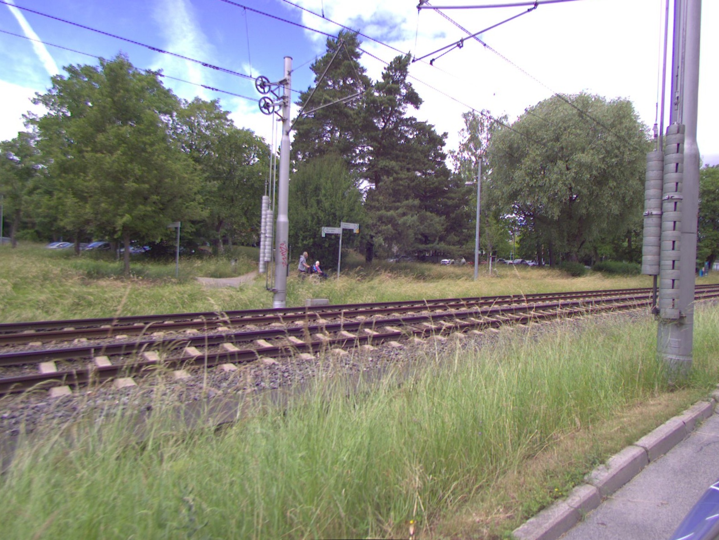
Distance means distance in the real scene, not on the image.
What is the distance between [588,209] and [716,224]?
38.3 metres

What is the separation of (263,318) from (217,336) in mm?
2526

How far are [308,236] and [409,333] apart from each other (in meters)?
17.5

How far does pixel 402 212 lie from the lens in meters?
30.5

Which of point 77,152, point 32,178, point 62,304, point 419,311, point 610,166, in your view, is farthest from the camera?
point 610,166

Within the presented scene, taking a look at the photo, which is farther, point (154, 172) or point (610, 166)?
point (610, 166)

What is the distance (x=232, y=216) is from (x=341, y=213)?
13.8m

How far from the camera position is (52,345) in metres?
7.11

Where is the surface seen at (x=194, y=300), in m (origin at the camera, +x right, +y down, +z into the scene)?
(-5.51, 0.98, 14.99)

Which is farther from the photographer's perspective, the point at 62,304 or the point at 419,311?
the point at 419,311

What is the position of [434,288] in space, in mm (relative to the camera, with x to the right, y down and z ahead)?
(3459, 821, 20402)

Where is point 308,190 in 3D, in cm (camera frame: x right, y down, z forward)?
(-307, -459, 2672)

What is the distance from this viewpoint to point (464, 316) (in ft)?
41.4

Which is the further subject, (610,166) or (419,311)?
(610,166)

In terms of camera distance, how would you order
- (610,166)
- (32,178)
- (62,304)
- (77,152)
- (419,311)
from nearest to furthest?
1. (62,304)
2. (419,311)
3. (77,152)
4. (32,178)
5. (610,166)

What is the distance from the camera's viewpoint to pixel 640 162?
37048 millimetres

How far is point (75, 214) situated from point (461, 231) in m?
32.4

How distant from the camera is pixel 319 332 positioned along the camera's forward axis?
30.1ft

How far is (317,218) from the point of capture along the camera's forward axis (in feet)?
82.7

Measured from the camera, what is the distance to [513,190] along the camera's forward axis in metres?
40.8

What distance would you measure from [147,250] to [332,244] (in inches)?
602

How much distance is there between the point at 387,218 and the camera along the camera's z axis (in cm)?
2761

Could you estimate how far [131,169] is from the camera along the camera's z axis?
60.1 feet
